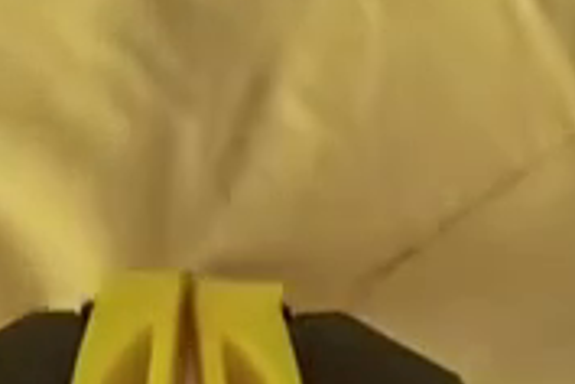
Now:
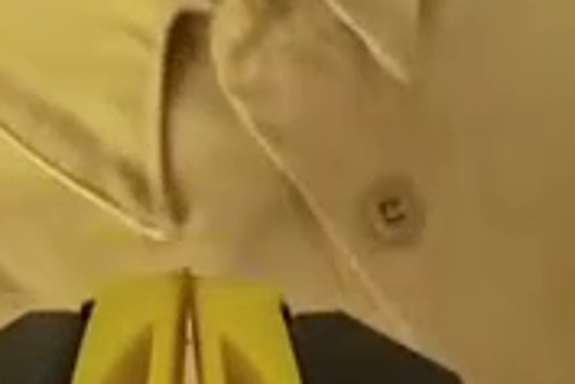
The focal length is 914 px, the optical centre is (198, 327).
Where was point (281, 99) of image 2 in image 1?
out of view
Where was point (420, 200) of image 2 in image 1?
out of view
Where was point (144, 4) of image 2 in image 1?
out of view
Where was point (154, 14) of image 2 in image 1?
out of view
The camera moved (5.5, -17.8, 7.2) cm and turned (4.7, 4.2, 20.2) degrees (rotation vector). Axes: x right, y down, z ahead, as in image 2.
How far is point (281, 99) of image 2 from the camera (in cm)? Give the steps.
Same point in image 1: out of view, so can't triangulate
Depth ≈ 22.1 cm
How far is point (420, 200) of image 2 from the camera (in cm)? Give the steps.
Same point in image 1: out of view, so can't triangulate
Depth ≈ 22.0 cm
